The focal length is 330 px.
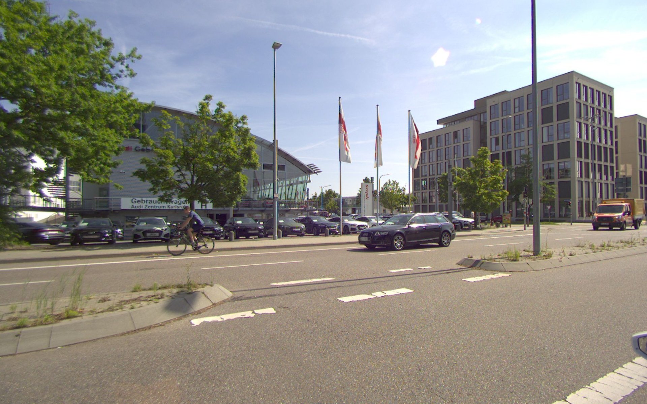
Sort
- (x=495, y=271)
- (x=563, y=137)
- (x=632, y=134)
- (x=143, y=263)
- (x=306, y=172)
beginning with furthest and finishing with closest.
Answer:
(x=632, y=134)
(x=563, y=137)
(x=306, y=172)
(x=143, y=263)
(x=495, y=271)

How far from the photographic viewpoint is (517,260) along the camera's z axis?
8.05 metres

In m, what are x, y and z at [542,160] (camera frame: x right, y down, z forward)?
(42.23, -8.33, 64.86)

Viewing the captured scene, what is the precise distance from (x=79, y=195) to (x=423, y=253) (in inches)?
1404

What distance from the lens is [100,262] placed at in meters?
9.71

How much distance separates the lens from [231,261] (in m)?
9.89

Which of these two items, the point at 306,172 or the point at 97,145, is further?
the point at 306,172

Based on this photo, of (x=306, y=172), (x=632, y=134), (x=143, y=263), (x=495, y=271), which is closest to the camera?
(x=495, y=271)

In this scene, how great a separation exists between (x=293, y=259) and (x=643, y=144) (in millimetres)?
103196

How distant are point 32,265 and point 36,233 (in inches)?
448

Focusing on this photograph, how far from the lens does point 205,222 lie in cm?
1284

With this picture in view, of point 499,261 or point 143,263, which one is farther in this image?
point 143,263

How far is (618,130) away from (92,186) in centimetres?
10298

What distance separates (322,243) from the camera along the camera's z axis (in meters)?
16.1

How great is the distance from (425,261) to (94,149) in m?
12.6

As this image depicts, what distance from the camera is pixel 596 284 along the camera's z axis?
20.9 ft

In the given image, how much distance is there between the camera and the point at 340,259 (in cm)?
991

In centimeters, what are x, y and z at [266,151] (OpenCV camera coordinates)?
(-741, -632, 4098)

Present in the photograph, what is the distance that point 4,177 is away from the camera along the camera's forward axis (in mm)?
15814

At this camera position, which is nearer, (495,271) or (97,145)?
(495,271)

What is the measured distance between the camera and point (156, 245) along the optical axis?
46.3 ft

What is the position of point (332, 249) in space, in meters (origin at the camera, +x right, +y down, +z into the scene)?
(0.26, 1.67, 12.71)

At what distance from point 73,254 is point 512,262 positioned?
1386cm
